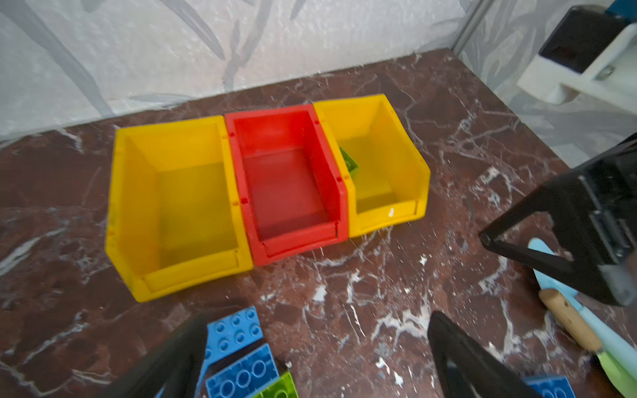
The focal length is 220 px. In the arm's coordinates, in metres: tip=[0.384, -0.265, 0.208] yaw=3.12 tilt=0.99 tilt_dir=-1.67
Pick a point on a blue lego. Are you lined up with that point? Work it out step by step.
Blue lego: pixel (253, 372)
Where the gripper would land if it went straight down: (294, 333)
Offset right in the picture ≈ -0.040 m
Offset up in the picture ≈ -0.032 m
Picture right, in the arm's axes = (cos(yaw), sin(yaw)) = (cos(3.12), sin(3.12)) = (-1.000, 0.022)
Picture up, in the arm's axes = (-sin(yaw), cos(yaw)) = (-0.022, -1.000)
Move = offset right * picture right + offset up * picture up = -0.040 * (-1.000, 0.022) + (-0.032) * (-0.022, -1.000) = (0.041, 0.031) m
Target = tip + move = (0.384, -0.265) + (0.041, 0.031) = (0.425, -0.234) m
Distance to move = sqrt(0.041^2 + 0.031^2) = 0.051 m
Lined up (within 0.02 m)? 0.051 >= 0.02, so no
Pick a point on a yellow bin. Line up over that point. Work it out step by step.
Yellow bin: pixel (176, 232)
Where the gripper would land if it went straight down: (294, 333)
Offset right in the picture ≈ -0.159 m
Offset up in the picture ≈ 0.108 m
Picture right, in the arm's axes = (cos(yaw), sin(yaw)) = (cos(3.12), sin(3.12)) = (-1.000, 0.022)
Picture up, in the arm's axes = (-sin(yaw), cos(yaw)) = (-0.022, -1.000)
Move = offset right * picture right + offset up * picture up = -0.159 * (-1.000, 0.022) + 0.108 * (-0.022, -1.000) = (0.157, -0.111) m
Target = tip + move = (0.384, -0.265) + (0.157, -0.111) = (0.541, -0.376) m
Distance to move = sqrt(0.157^2 + (-0.111)^2) = 0.192 m
Lined up already (within 0.02 m)? 0.192 >= 0.02, so no
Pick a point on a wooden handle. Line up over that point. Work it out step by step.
Wooden handle: pixel (551, 297)
Where the gripper would land if it went straight down: (294, 333)
Offset right in the picture ≈ 0.329 m
Offset up in the picture ≈ 0.034 m
Picture right, in the arm's axes = (cos(yaw), sin(yaw)) = (cos(3.12), sin(3.12)) = (-1.000, 0.022)
Picture up, in the arm's axes = (-sin(yaw), cos(yaw)) = (-0.022, -1.000)
Move = offset right * picture right + offset up * picture up = 0.329 * (-1.000, 0.022) + 0.034 * (-0.022, -1.000) = (-0.330, -0.027) m
Target = tip + move = (0.384, -0.265) + (-0.330, -0.027) = (0.054, -0.292) m
Distance to move = sqrt((-0.330)^2 + (-0.027)^2) = 0.331 m
Lined up already (within 0.02 m)? 0.331 >= 0.02, so no
